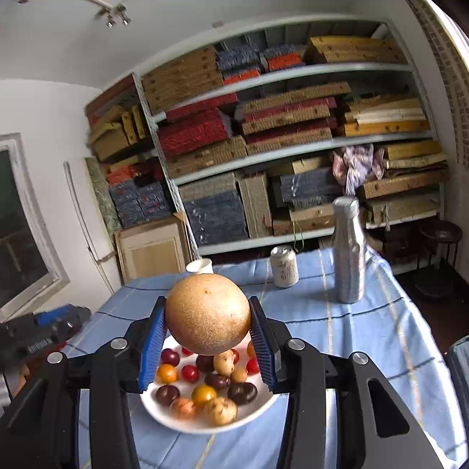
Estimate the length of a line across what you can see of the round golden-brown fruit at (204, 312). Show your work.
True span ≈ 4.2 cm
Opposite edges: (178, 342), (233, 282)
Span in pixels = sqrt((233 - 178)^2 + (342 - 282)^2) = 81 px
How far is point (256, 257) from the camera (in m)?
1.507
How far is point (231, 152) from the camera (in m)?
1.242
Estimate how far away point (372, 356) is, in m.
0.247
